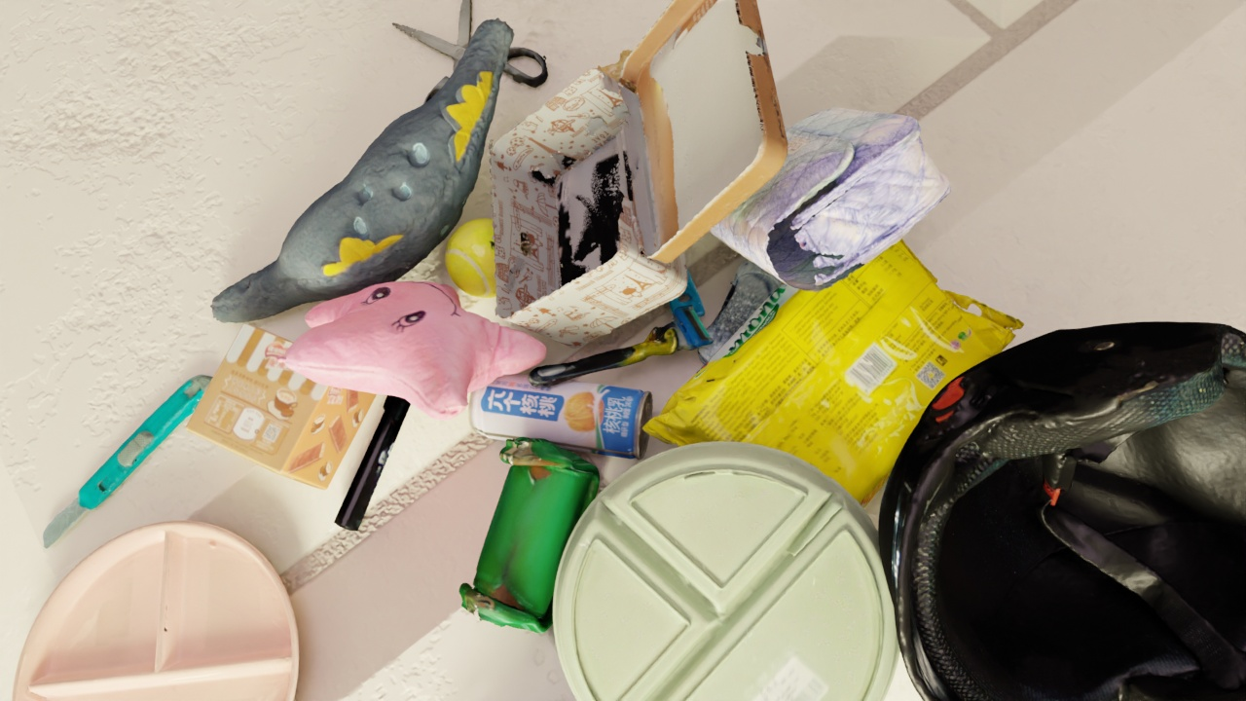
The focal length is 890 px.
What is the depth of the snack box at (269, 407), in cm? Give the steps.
Edges: (214, 373), (350, 446)
Actual size across the line of sight ~ 12.2 cm
Size in pixels = sqrt((350 - 214)**2 + (446 - 373)**2) = 154 px
Depth = focal length * actual size / size in pixels = 890 * 12.2 / 154 = 70.5 cm
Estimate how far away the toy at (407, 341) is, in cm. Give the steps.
Edges: (270, 353), (546, 348)
Actual size across the line of sight ~ 20.2 cm
Size in pixels = sqrt((546 - 270)**2 + (353 - 348)**2) = 276 px
Depth = focal length * actual size / size in pixels = 890 * 20.2 / 276 = 65.1 cm
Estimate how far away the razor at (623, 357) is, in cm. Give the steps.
Edges: (534, 386), (700, 322)
Actual size across the line of sight ~ 13.6 cm
Size in pixels = sqrt((700 - 534)**2 + (386 - 322)**2) = 178 px
Depth = focal length * actual size / size in pixels = 890 * 13.6 / 178 = 68.0 cm
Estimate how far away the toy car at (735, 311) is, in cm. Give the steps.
Edges: (753, 263), (702, 362)
Actual size across the line of sight ~ 8.7 cm
Size in pixels = sqrt((753 - 702)**2 + (362 - 263)**2) = 111 px
Depth = focal length * actual size / size in pixels = 890 * 8.7 / 111 = 69.8 cm
